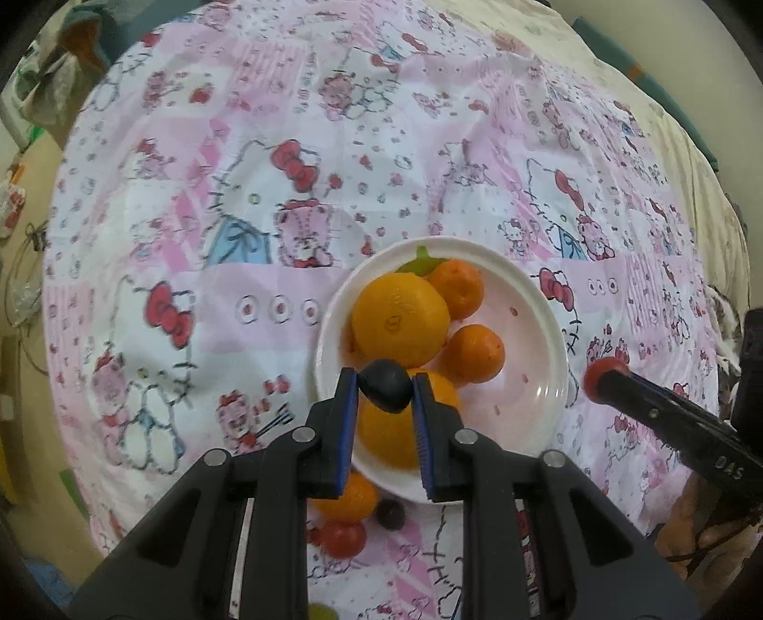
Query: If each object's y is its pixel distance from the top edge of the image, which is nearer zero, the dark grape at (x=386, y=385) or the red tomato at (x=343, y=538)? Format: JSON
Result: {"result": "the dark grape"}
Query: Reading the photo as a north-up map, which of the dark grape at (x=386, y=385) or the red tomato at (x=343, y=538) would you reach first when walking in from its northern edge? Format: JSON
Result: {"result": "the dark grape"}
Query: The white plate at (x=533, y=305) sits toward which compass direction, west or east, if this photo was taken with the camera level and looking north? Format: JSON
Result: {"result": "east"}
